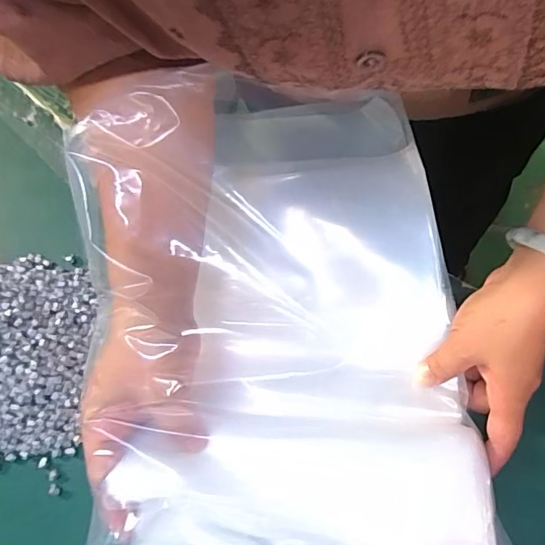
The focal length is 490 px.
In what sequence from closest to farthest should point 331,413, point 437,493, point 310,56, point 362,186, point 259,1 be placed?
point 259,1 → point 310,56 → point 437,493 → point 331,413 → point 362,186

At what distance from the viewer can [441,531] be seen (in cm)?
28.1

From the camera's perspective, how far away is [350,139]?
1.334 ft

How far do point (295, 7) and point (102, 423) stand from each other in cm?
24.7

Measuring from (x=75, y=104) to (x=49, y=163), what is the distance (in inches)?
7.03

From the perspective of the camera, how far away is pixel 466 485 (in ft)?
0.954

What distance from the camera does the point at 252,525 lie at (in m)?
0.304

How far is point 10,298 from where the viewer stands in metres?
0.404

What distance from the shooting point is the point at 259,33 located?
207 millimetres

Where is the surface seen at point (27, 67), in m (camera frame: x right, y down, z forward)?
(-0.137, -0.118, 0.301)

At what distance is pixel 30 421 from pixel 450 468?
0.309 meters

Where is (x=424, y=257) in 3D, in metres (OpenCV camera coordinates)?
(0.117, -0.011, 0.352)

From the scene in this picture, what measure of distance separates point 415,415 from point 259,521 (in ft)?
0.399

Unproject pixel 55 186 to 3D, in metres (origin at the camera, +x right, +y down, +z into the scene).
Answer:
(-0.193, -0.079, 0.473)

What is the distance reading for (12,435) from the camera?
0.395 m

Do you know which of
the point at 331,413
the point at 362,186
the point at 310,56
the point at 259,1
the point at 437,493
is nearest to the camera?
the point at 259,1

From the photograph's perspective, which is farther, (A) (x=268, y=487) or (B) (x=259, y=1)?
(A) (x=268, y=487)

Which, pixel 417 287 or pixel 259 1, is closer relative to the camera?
pixel 259 1

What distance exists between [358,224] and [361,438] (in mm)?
160

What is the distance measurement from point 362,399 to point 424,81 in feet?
0.717

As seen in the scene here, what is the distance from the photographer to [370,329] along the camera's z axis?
35.9 cm

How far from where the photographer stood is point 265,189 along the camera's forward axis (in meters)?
0.409

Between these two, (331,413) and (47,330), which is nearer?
(331,413)
